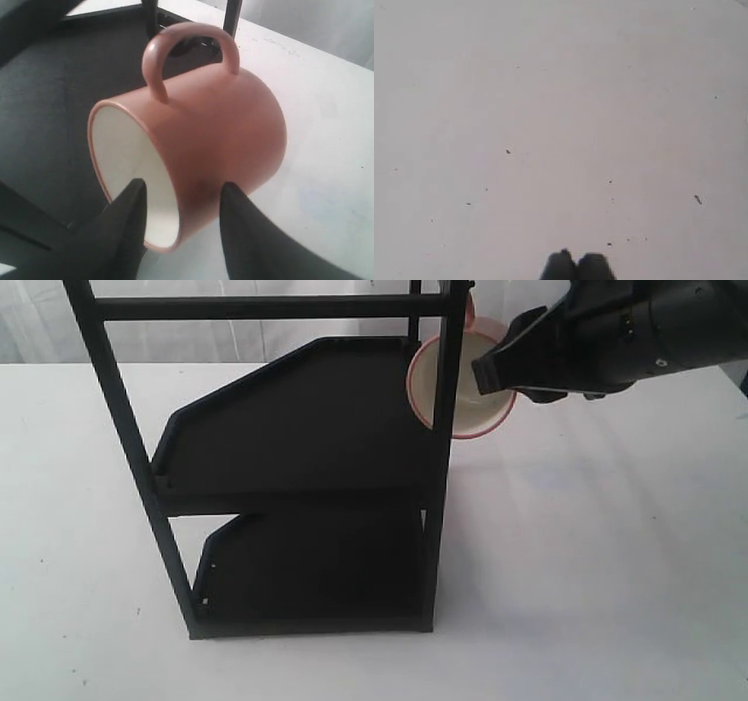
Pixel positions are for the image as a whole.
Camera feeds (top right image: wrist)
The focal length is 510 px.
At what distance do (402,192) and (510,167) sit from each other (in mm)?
77

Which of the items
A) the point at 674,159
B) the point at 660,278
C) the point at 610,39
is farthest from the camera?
the point at 610,39

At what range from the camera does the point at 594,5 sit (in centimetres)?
57.5

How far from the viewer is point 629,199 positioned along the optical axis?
34.1 centimetres

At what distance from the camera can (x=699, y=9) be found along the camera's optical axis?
55.1 cm

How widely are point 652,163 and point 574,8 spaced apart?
267 millimetres

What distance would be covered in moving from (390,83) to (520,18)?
16.1cm

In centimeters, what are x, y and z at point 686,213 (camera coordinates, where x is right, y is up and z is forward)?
(8.0, -4.7, 32.8)

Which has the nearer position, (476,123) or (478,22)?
(476,123)

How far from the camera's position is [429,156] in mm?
393

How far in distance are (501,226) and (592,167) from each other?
8.1 cm

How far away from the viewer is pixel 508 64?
493 mm

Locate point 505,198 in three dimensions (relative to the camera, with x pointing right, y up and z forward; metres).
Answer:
(-0.038, -0.040, 0.350)

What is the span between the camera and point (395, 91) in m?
0.469

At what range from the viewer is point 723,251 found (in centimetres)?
30.2

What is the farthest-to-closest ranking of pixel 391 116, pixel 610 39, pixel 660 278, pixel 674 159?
pixel 610 39
pixel 391 116
pixel 674 159
pixel 660 278

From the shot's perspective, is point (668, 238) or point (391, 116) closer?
point (668, 238)

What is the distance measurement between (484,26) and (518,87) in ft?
0.415

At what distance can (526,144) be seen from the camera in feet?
1.296

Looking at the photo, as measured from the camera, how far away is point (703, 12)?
547mm

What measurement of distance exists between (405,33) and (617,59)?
0.230 m

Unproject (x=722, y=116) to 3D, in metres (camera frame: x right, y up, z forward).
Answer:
(0.128, 0.019, 0.408)
